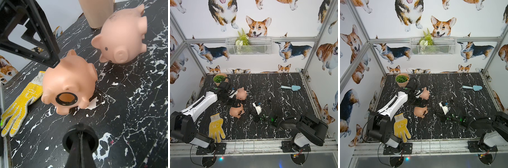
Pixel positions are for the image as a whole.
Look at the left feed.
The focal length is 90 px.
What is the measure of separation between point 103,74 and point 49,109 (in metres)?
0.173

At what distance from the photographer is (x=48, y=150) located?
0.639 ft

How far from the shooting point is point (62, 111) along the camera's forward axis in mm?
194

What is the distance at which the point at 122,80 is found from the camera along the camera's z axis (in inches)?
8.80

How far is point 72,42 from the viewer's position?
0.446 metres

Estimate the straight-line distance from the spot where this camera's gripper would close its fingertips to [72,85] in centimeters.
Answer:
7.9

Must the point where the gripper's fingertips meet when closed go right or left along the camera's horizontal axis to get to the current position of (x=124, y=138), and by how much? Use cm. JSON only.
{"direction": "right", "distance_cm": 7.1}

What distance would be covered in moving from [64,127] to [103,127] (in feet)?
0.287

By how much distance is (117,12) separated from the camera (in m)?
0.201

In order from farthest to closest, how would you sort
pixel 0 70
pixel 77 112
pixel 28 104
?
pixel 0 70 → pixel 28 104 → pixel 77 112

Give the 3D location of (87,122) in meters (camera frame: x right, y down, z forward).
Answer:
(0.008, 0.075, 0.198)

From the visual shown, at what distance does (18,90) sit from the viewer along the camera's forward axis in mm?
384

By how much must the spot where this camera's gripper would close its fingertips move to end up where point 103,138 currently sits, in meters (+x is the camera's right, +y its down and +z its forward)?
(0.036, 0.040, 0.076)

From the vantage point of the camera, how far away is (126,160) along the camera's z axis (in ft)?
0.469

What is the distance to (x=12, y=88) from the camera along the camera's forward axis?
0.416 metres

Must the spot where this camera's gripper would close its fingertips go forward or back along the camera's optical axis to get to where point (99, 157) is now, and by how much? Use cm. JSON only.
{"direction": "forward", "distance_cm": 6.2}

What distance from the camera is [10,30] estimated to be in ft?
0.285

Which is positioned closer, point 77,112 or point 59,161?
point 59,161

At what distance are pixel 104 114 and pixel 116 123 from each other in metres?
0.028

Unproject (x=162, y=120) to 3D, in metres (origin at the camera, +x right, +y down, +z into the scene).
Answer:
(0.126, 0.055, 0.155)

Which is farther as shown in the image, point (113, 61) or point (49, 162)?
point (113, 61)

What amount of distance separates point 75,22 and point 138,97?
562 millimetres

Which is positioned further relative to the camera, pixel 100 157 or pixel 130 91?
pixel 130 91

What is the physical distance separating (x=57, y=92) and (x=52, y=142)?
0.114 meters

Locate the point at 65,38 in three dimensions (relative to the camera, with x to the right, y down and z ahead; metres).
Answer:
(-0.097, -0.221, 0.496)

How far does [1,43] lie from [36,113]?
226 millimetres

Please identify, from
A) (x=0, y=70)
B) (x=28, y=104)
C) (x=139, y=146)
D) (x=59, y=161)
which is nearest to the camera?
(x=139, y=146)
